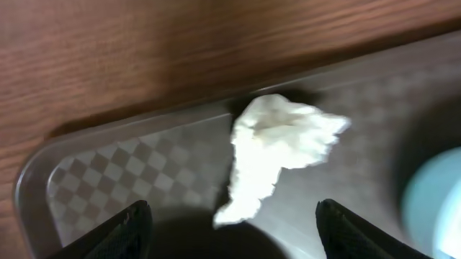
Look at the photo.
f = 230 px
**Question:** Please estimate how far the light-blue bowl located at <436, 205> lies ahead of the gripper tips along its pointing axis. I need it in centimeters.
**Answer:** About 4.1 centimeters.

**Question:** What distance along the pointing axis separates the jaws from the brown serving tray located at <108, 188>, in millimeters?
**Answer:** About 70 millimeters.

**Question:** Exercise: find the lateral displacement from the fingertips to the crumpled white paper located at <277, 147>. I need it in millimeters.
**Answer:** Right: 29 millimeters.

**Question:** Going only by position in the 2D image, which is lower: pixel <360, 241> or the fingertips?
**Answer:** Pixel <360, 241>.

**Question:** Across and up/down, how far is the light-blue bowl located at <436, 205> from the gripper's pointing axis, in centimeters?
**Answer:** Right: 13.1 centimeters, then down: 3.6 centimeters.

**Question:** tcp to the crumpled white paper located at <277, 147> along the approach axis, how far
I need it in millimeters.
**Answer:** About 53 millimeters.

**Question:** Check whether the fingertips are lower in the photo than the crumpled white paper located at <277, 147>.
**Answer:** Yes.

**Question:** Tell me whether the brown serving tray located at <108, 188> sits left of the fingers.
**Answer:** Yes.

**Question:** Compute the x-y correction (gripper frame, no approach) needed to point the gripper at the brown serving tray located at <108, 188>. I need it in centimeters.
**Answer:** Left: 9.4 centimeters, then down: 4.7 centimeters.

